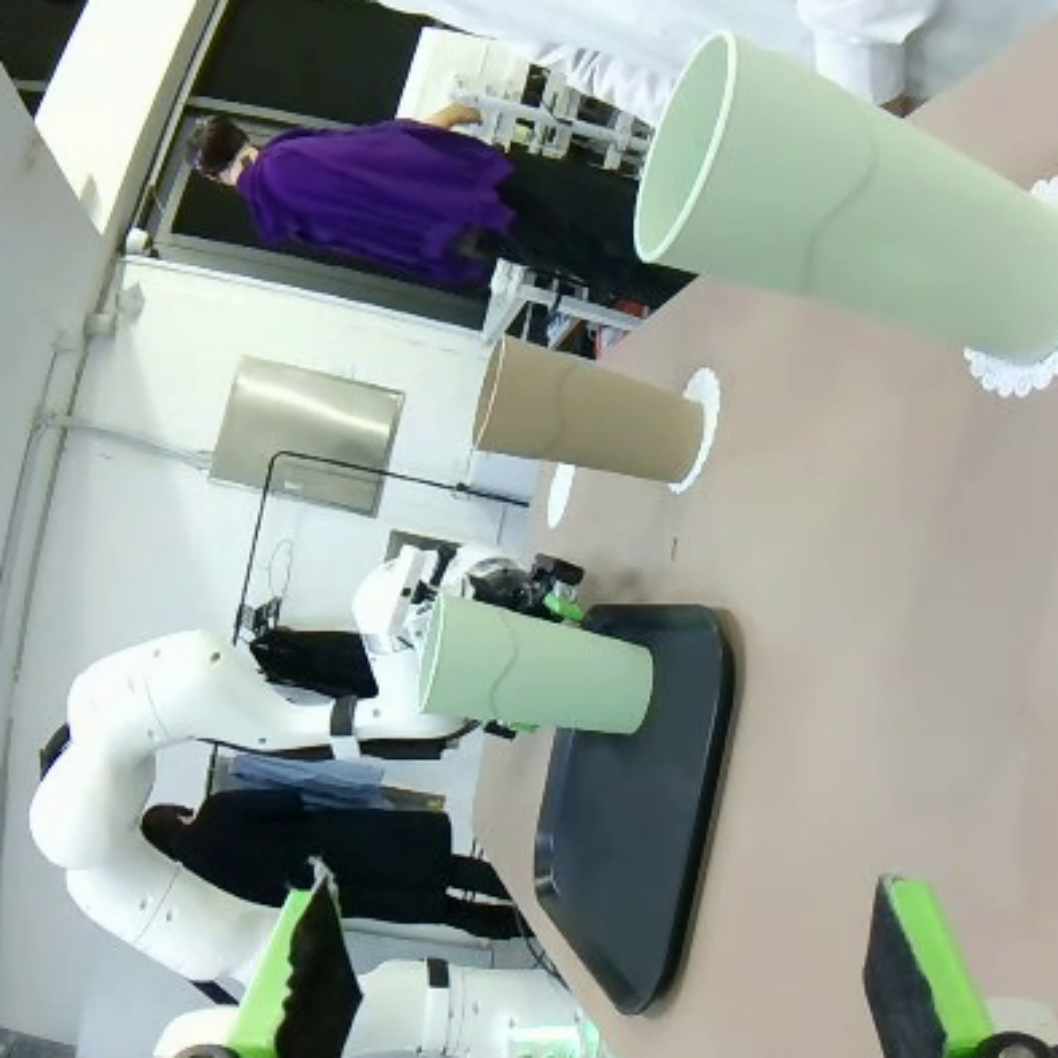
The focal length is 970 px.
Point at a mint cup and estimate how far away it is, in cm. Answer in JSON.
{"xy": [782, 186], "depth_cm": 27.6}
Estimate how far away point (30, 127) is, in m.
2.905
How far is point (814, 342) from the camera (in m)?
0.542
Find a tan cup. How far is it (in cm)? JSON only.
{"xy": [549, 406], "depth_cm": 65.0}
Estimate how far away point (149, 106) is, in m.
3.803
